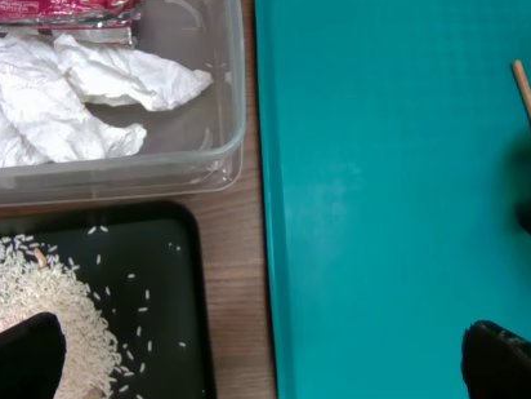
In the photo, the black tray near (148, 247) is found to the left of the gripper.
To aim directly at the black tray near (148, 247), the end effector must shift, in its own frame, down.
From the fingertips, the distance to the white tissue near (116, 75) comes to 25.5 centimeters.
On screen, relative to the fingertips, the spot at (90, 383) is lower.
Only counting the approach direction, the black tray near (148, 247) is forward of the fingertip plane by 19.9 centimeters.
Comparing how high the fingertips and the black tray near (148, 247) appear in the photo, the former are lower.
